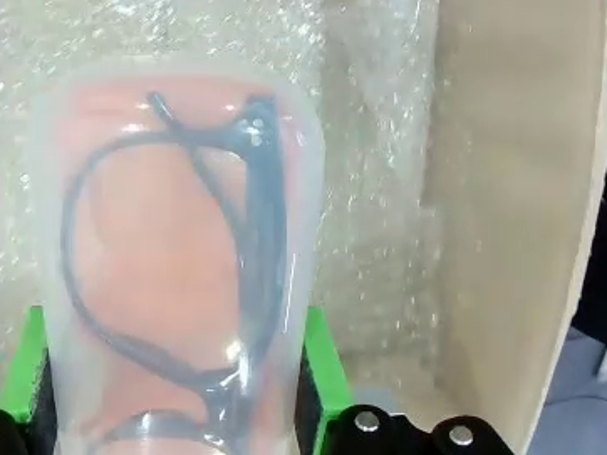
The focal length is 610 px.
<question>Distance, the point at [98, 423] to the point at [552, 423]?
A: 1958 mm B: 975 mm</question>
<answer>A</answer>
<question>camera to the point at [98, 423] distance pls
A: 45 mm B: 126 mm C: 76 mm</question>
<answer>B</answer>
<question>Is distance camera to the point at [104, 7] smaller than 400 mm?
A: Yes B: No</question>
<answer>A</answer>
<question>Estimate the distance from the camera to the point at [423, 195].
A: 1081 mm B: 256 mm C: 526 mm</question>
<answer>B</answer>
